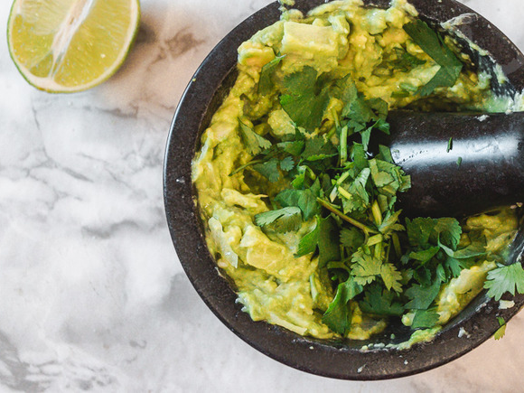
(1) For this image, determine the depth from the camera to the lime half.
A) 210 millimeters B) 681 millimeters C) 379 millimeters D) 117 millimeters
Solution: C
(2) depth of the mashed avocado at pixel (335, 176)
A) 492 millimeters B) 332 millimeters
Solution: B
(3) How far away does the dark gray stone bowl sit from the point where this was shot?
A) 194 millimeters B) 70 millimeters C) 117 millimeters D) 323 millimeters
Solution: D
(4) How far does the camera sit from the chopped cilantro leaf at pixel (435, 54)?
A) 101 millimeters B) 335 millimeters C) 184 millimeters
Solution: B
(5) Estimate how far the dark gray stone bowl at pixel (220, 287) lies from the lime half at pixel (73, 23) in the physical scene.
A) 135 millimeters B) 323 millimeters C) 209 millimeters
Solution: A
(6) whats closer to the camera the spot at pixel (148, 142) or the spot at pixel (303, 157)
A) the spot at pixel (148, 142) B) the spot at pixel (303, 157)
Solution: B
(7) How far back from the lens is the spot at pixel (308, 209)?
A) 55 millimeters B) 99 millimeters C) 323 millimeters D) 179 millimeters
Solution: C
